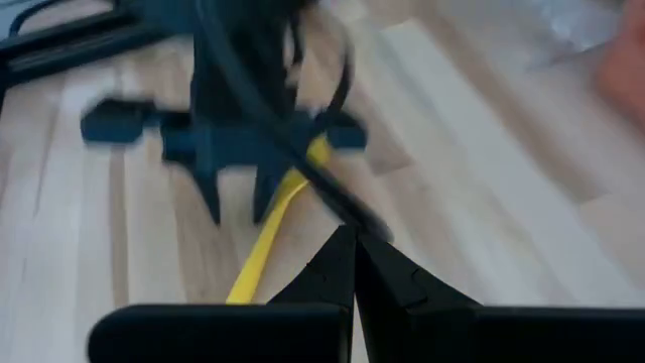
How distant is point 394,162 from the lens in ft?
0.96

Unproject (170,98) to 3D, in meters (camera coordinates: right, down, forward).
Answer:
(-0.170, -0.094, 0.363)

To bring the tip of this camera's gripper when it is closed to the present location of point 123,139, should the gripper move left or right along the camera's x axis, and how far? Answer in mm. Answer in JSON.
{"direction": "left", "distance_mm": 132}

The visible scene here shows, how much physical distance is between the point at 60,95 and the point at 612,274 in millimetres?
562

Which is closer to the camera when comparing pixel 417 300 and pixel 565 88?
pixel 417 300

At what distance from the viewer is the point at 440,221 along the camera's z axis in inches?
10.30

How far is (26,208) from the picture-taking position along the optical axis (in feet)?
1.02

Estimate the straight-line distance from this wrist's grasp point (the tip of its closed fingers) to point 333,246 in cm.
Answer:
2.5

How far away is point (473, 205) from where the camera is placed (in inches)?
10.46

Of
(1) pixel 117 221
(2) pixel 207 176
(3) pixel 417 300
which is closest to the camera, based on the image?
(3) pixel 417 300

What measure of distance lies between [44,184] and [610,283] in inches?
19.24

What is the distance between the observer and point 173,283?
0.850ft

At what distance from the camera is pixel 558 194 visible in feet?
0.86

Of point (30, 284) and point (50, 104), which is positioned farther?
point (50, 104)

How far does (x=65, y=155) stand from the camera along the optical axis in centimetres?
33.8

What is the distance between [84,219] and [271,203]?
0.18m

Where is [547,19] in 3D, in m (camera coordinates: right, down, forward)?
(0.247, -0.180, 0.360)

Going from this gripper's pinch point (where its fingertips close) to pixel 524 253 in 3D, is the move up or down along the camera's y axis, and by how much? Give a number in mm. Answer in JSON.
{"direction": "down", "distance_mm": 34}

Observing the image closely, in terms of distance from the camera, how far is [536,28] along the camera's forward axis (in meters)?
0.35

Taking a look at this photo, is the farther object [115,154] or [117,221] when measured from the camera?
[115,154]

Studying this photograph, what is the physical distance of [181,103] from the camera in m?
0.36

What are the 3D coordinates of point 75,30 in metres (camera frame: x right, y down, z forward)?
(-0.318, -0.194, 0.417)

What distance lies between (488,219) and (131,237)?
29.8 cm

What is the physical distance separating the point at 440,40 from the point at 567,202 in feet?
0.69

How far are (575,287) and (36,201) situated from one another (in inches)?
18.20

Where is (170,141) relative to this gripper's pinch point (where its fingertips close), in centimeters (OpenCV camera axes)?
(-10.9, -4.5, 10.1)

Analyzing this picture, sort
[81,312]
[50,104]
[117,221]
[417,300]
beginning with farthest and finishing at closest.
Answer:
1. [50,104]
2. [117,221]
3. [81,312]
4. [417,300]
